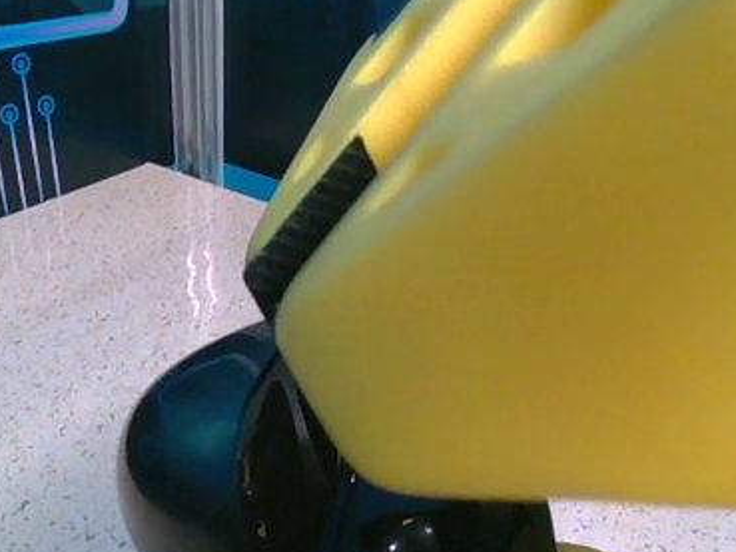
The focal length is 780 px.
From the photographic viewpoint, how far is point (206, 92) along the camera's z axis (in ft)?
2.727

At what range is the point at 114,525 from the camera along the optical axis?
409 millimetres

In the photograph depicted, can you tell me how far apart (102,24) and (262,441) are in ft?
2.456

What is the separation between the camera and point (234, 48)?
2.677ft

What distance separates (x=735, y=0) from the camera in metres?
0.031

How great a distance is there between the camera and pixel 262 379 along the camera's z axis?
0.067 m

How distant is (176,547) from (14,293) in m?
0.592

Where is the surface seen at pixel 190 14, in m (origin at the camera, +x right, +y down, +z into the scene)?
(-0.174, -0.257, 0.793)

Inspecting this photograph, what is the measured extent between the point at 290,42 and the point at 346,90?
729mm

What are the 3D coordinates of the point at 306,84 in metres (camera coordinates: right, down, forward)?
(-0.060, -0.189, 0.788)

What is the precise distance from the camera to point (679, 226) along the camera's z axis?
0.037 metres

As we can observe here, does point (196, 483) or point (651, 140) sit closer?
point (651, 140)

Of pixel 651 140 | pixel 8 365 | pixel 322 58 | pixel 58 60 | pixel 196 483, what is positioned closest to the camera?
pixel 651 140

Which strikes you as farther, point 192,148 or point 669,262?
point 192,148

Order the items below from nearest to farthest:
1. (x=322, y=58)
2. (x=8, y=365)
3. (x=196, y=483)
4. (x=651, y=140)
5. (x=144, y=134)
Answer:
(x=651, y=140) < (x=196, y=483) < (x=8, y=365) < (x=322, y=58) < (x=144, y=134)

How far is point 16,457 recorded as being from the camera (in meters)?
0.448

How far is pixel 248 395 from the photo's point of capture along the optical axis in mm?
64

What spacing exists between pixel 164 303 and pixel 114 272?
0.064m

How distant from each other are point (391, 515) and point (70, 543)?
37.9 cm

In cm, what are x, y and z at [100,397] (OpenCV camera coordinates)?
(-16.7, 7.7, 49.9)

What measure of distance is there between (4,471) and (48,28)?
0.410m

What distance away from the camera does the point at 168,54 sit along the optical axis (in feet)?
2.665
